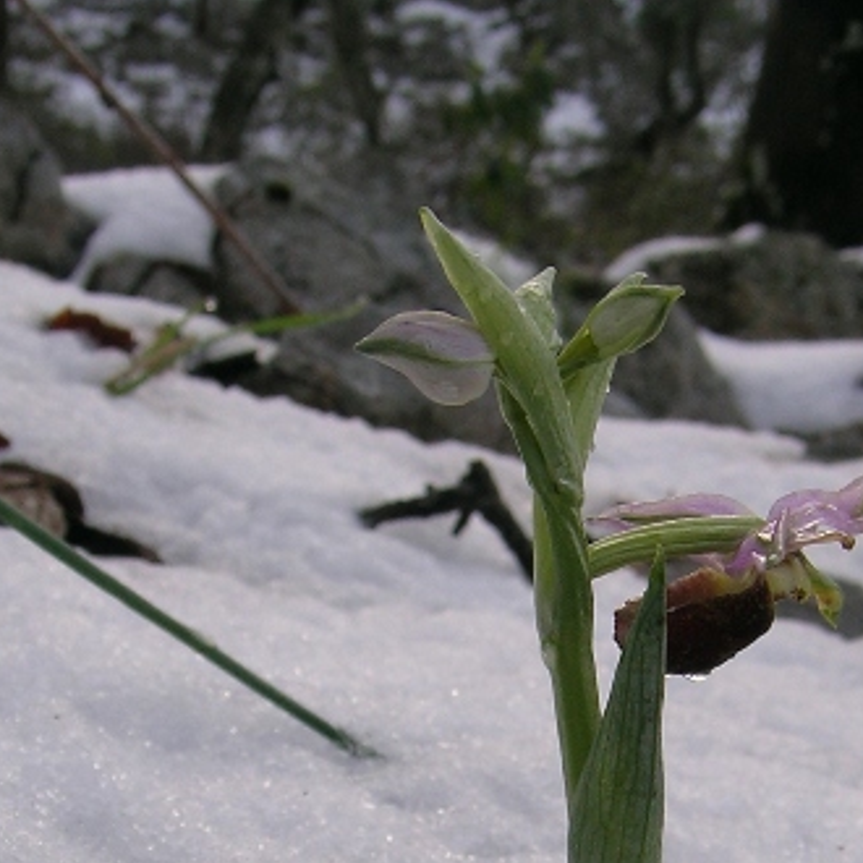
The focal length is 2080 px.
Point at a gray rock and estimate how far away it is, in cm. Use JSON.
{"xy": [330, 278], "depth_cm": 76.3}
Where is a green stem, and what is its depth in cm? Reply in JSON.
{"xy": [574, 741], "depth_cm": 26.0}
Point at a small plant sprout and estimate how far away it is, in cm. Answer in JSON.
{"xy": [626, 754], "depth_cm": 25.0}
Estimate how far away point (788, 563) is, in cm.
26.0
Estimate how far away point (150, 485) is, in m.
0.462
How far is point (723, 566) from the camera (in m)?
0.260
